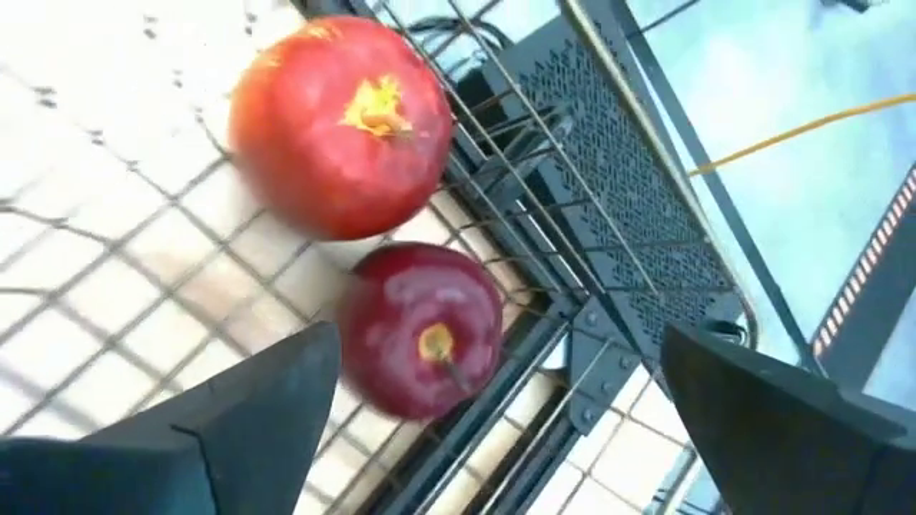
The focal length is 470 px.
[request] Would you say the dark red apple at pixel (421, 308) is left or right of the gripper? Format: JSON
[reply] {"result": "left"}
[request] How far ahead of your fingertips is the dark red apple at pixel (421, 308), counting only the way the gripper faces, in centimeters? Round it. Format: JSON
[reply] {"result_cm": 5}
